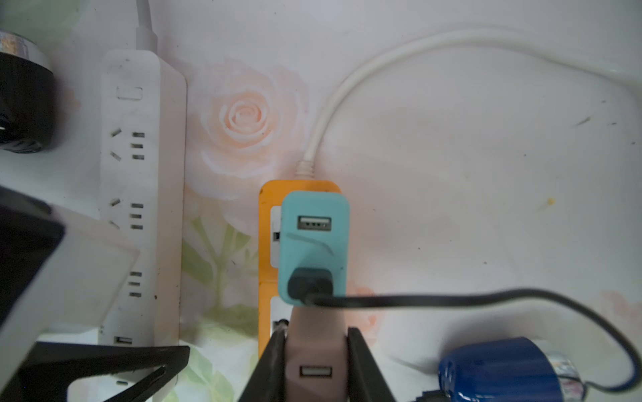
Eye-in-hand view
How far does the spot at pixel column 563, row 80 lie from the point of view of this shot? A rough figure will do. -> 14 centimeters.
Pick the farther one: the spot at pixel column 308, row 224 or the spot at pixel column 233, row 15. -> The spot at pixel column 233, row 15.
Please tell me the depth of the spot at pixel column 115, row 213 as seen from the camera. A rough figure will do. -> 15 centimeters.
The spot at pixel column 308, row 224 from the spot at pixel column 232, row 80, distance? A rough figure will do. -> 12 centimeters.
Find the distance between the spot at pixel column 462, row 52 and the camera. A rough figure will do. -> 15 centimeters.
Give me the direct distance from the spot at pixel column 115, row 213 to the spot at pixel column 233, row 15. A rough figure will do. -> 15 centimeters.
